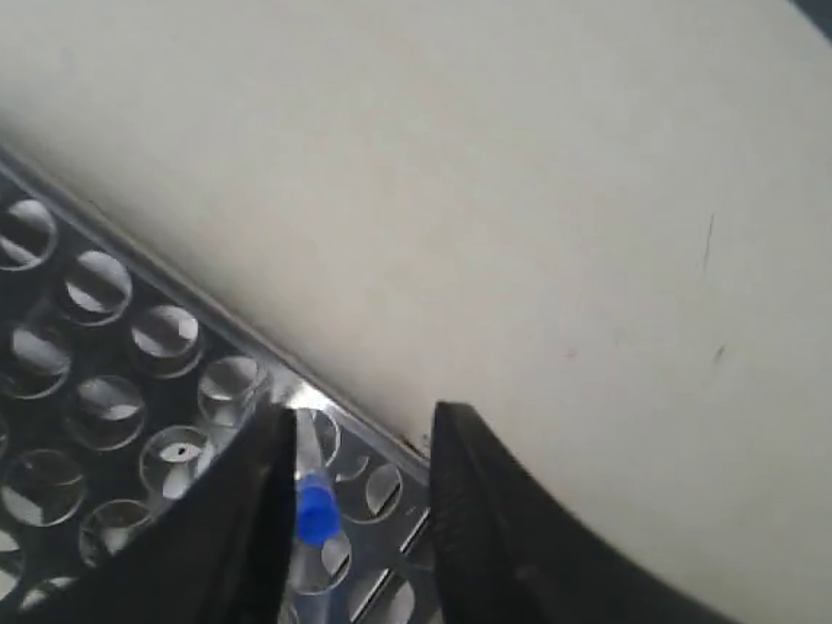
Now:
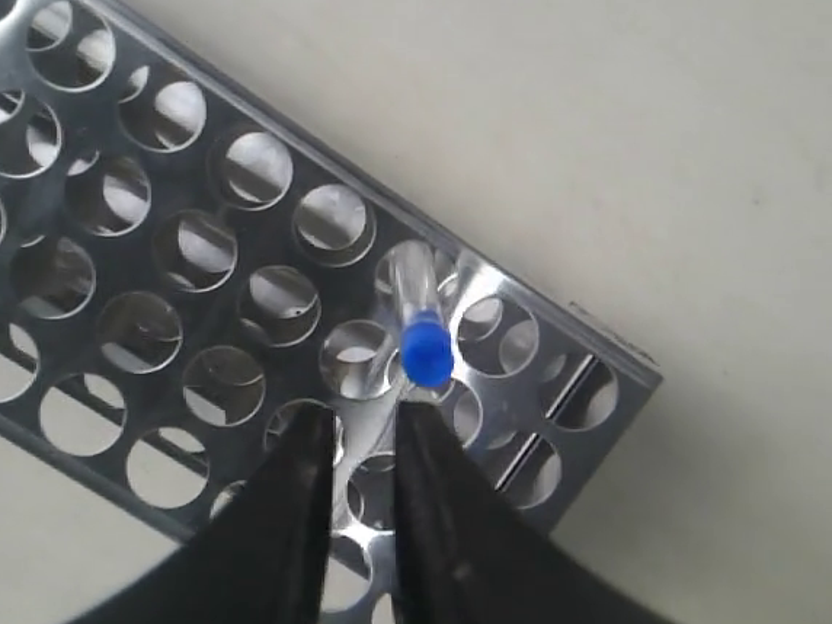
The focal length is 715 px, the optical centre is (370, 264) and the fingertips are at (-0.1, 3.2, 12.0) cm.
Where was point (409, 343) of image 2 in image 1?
[302, 505]
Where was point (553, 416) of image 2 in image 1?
[407, 549]
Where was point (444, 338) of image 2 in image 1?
[331, 500]
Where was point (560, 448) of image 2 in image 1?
[412, 581]
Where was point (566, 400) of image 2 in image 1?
[419, 533]
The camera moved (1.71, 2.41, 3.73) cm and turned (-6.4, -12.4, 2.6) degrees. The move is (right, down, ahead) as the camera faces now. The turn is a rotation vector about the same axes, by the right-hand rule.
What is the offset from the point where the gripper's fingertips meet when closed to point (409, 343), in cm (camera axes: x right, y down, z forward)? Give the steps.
In image 1: (302, 505)
Lens distortion: small
Without the rotation = (302, 505) rotated by (6.4, 12.4, -2.6) degrees = (466, 419)
Parallax in y = 419 - 343 = 76 px
Pixels from centre = 419 - 264 = 155 px
Depth = (focal length × move down - pixels from centre × move ahead) / parallax = (715 × 2.41 - 155 × 3.73) / 76 = (1723.15 - 578.15) / 76 = 1145 / 76 = 15.1 cm
Right of the camera = (x - centre x) × depth / focal length = (409 - 370) × 15.1 / 715 = 0.8 cm
Down from the camera = (y - centre y) × depth / focal length = (343 - 264) × 15.1 / 715 = 1.7 cm
Offset = (right, down, depth) - fingertips = (0.8, 1.7, 15.1) - (-0.1, 3.2, 12.0) = (0.9, -1.5, 3.1) cm
Between the fingers? no
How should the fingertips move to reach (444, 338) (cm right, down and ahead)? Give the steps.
In image 1: (331, 500)
Lens distortion: small
Without the rotation = (331, 500) rotated by (6.4, 12.4, -2.6) degrees = (495, 414)
Parallax in y = 414 - 338 = 76 px
Pixels from centre = 414 - 264 = 150 px
Depth = (focal length × move down - pixels from centre × move ahead) / parallax = (715 × 2.41 - 150 × 3.73) / 76 = (1723.15 - 559.5) / 76 = 1163.65 / 76 = 15.3 cm
Right of the camera = (x - centre x) × depth / focal length = (444 - 370) × 15.3 / 715 = 1.6 cm
Down from the camera = (y - centre y) × depth / focal length = (338 - 264) × 15.3 / 715 = 1.6 cm
Offset = (right, down, depth) - fingertips = (1.6, 1.6, 15.3) - (-0.1, 3.2, 12.0) = (1.7, -1.6, 3.3) cm
Between the fingers? no
